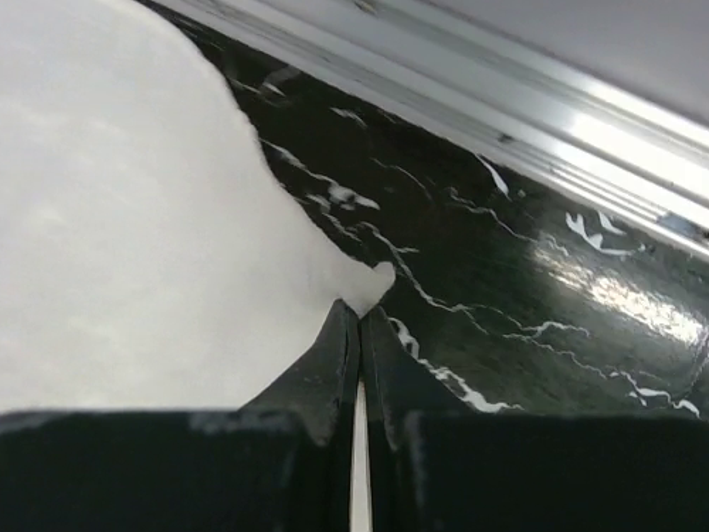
Operator: Where along the depth axis is pixel 409,324, counting from the camera? No need to be exact. Write numbers in words.
Robot: thirty-one centimetres
Operator: Where along the depth axis is pixel 343,368, counting from the camera? No need to be exact. Write numbers in words.
Robot: ten centimetres
Operator: Where along the depth axis is pixel 623,362, counting from the camera? No need to be exact. Write numbers in words.
Robot: twenty-eight centimetres
Operator: Where along the depth axis is pixel 627,4, counting from the camera? No need to be exact. Write numbers in words.
Robot: twenty-seven centimetres
Operator: Where along the depth axis is pixel 355,128, counting from the camera? No need to be exact. Write numbers in words.
Robot: twenty-nine centimetres
Operator: Where along the depth axis is pixel 443,141, counting from the camera? No need to be exact. Write numbers in words.
Robot: twenty-eight centimetres
Operator: Give me the depth of pixel 586,362. No need to be exact. Write numbers in words.
Robot: twenty-nine centimetres
Operator: Checking: how far is pixel 343,368 from pixel 355,128? No need to be exact. Write numbers in words.
Robot: twenty-two centimetres
